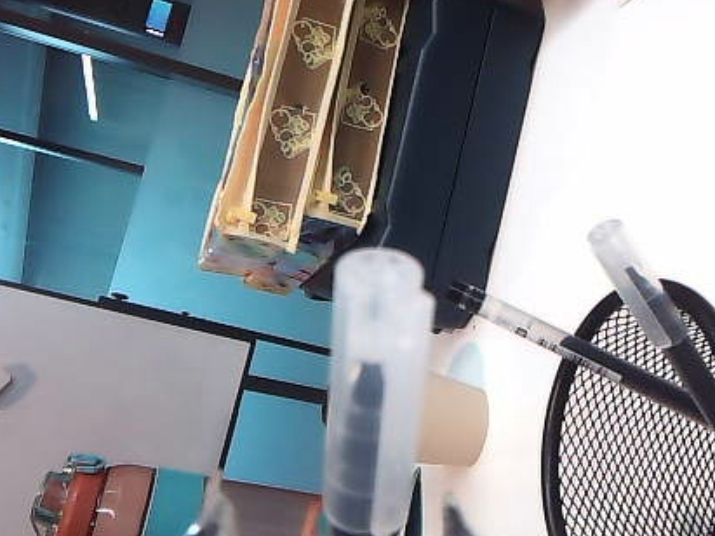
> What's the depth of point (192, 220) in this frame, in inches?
125.6 in.
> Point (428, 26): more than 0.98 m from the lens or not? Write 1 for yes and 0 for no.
0
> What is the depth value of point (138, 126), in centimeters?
371.7 cm.
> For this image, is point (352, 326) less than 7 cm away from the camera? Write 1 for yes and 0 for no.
0
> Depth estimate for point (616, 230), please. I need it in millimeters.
193 mm.
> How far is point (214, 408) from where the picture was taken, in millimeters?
2653 mm.
